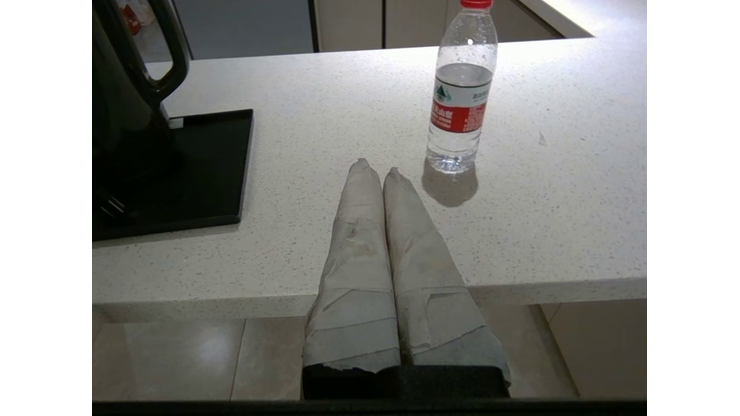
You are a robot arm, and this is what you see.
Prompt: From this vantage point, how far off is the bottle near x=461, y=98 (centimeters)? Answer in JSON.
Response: {"answer_cm": 40.2}

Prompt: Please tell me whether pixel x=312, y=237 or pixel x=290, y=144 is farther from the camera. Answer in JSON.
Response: {"answer": "pixel x=290, y=144"}

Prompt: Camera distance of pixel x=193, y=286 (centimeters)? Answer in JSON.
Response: {"answer_cm": 35.2}

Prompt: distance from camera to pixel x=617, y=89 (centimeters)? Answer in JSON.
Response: {"answer_cm": 61.2}

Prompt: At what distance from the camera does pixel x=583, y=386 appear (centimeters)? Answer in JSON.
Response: {"answer_cm": 97.8}

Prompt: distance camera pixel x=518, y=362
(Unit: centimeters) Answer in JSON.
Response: {"answer_cm": 104.3}

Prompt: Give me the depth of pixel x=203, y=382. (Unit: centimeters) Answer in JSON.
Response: {"answer_cm": 102.5}

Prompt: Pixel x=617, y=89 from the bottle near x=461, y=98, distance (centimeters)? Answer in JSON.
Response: {"answer_cm": 37.2}

